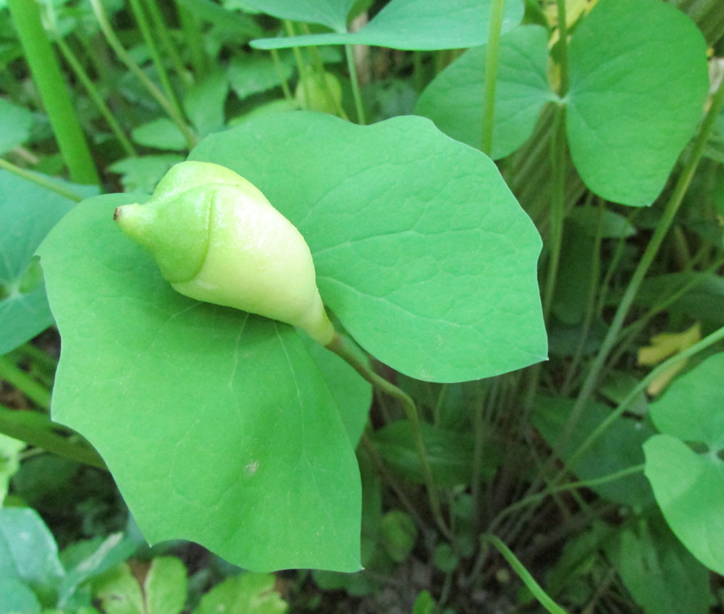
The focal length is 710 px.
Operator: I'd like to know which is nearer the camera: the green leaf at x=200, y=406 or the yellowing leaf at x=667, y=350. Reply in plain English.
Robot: The green leaf is closest.
